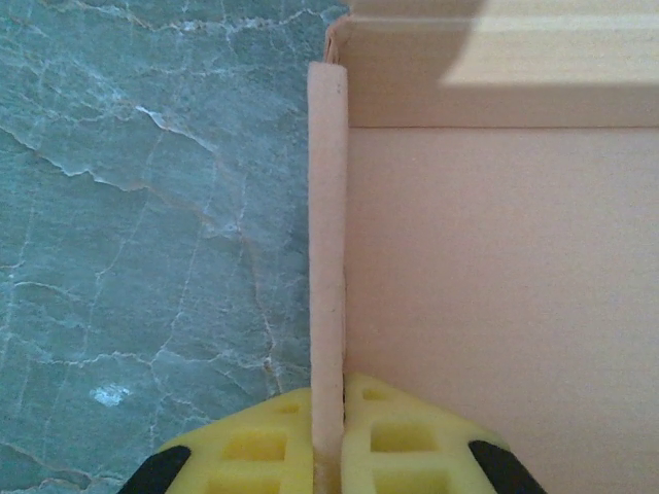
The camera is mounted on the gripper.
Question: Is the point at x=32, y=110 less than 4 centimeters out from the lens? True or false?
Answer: false

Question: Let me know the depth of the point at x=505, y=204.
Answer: roughly 10.1 centimeters

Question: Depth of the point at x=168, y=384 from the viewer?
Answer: roughly 10.8 centimeters

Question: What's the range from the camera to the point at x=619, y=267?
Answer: roughly 10.2 centimeters

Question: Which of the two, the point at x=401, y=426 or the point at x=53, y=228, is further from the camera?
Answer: the point at x=53, y=228

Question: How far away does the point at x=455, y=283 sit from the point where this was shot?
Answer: roughly 10.2 centimeters

